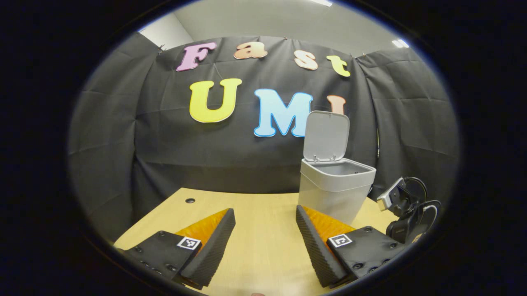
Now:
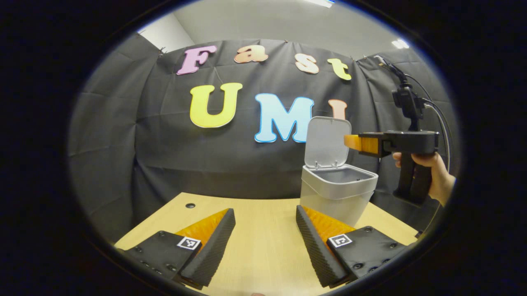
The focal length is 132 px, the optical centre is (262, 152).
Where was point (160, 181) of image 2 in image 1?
[160, 177]
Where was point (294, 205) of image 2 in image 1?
[293, 202]
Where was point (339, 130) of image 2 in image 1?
[337, 124]
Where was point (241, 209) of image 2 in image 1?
[241, 204]
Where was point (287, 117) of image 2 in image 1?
[286, 112]
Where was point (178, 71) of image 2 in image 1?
[177, 67]
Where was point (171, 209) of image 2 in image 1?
[171, 204]
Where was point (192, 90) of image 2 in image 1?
[191, 86]
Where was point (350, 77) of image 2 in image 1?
[349, 74]
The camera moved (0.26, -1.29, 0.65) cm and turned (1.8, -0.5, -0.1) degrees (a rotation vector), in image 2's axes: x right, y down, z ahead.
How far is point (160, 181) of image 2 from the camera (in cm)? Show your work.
Same point in image 1: (160, 177)
Lens distortion: too large to triangulate
Estimated depth ≈ 74.1 cm
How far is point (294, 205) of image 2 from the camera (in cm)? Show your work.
Same point in image 1: (293, 202)
Lens distortion: too large to triangulate
Estimated depth ≈ 66.5 cm
